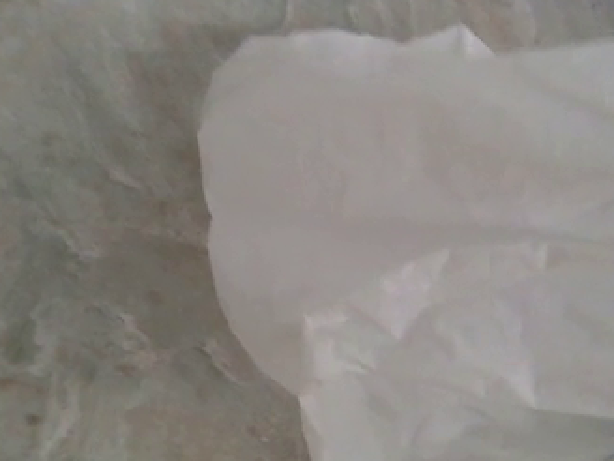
<question>how far away is pixel (77, 323) from pixel (249, 12)
I need it in cm. Number only.</question>
<answer>22.2</answer>
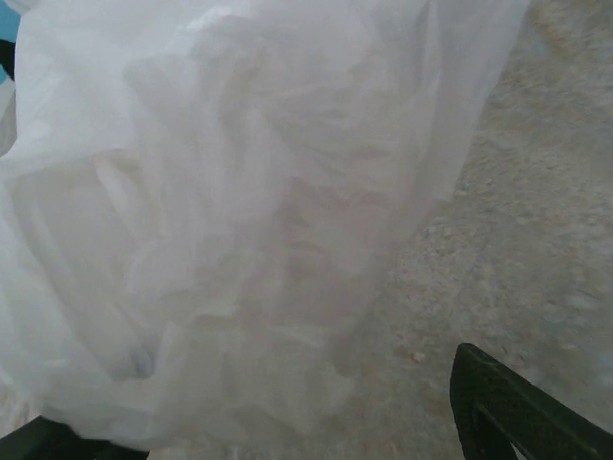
<question>how far away is pixel (589, 417) from pixel (87, 209)
I need it in cm. Number only.</question>
<answer>12.3</answer>
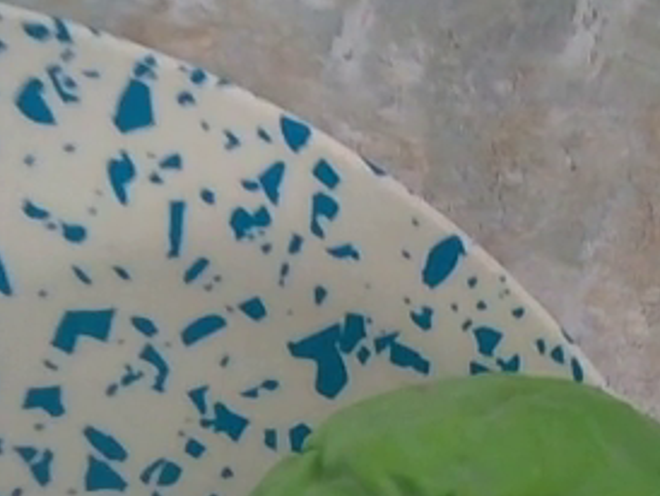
<question>how far away is pixel (567, 314) from pixel (511, 10)
I need it in cm. Number only.</question>
<answer>4.5</answer>
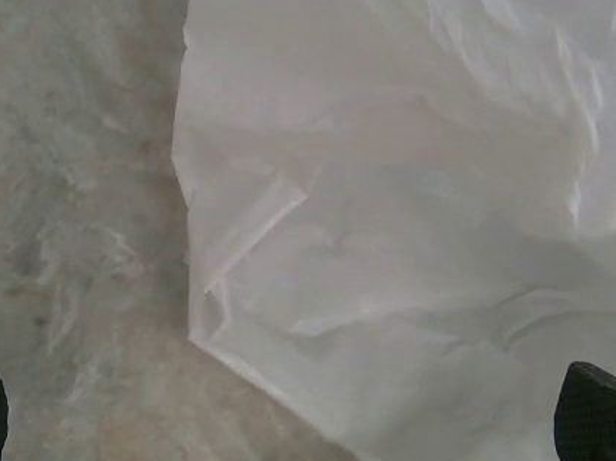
<question>how far away is pixel (138, 364) from pixel (203, 451)
I need it in cm. Number only.</question>
<answer>4.8</answer>
